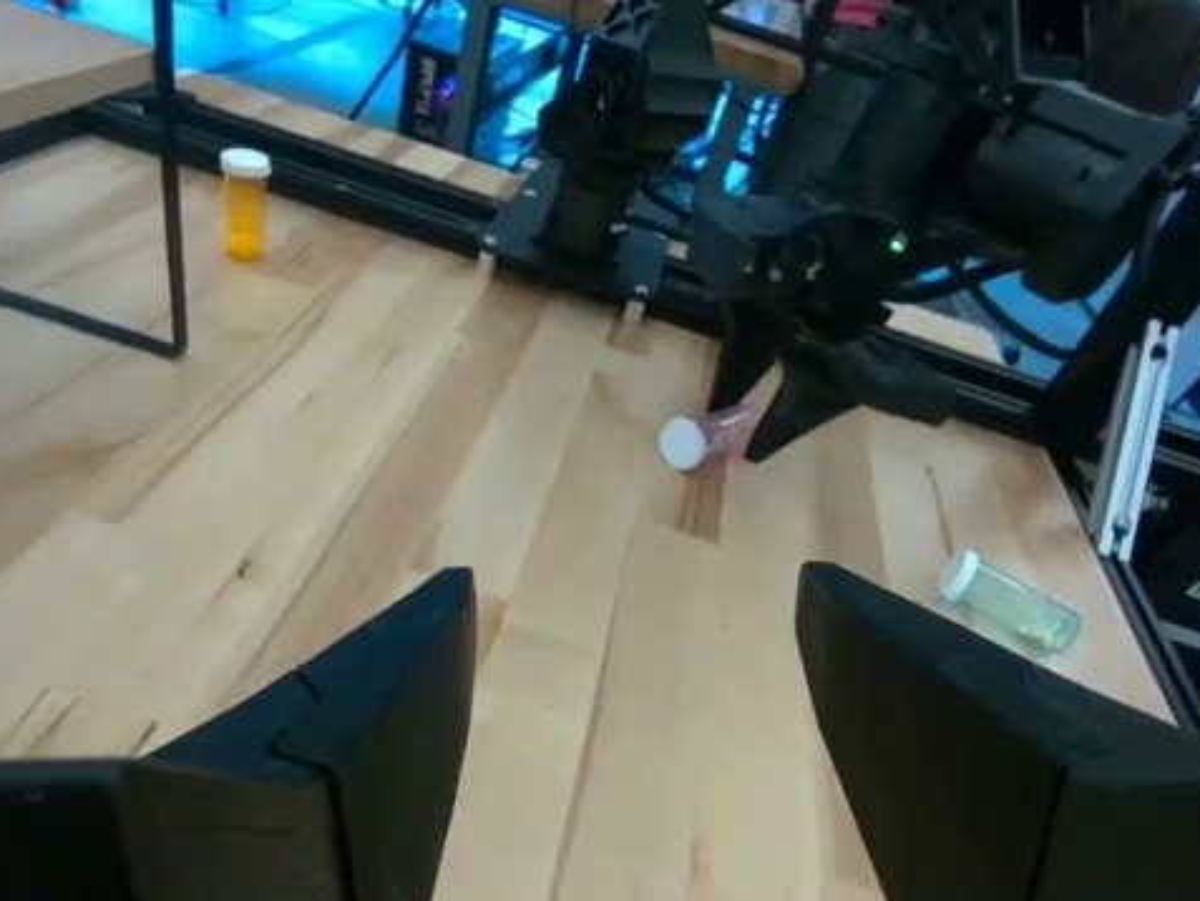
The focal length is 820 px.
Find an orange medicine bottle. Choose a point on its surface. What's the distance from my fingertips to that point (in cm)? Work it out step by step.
Where the fingertips would meet: at (637, 603), depth ≈ 11.0 cm
Orange medicine bottle: at (242, 162), depth ≈ 46.5 cm
Ahead = object depth - fingertip depth = 46.5 - 11.0 = 35.5 cm
Right of the fingertips ≈ -19.3 cm
Down from the fingertips ≈ -19.0 cm
Total distance = √(ahead² + right² + down²) = √(35.5² + (-19.3)² + (-19.0)²) = 44.7 cm
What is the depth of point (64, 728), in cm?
25.4
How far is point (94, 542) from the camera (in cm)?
31.3
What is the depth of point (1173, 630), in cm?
62.4
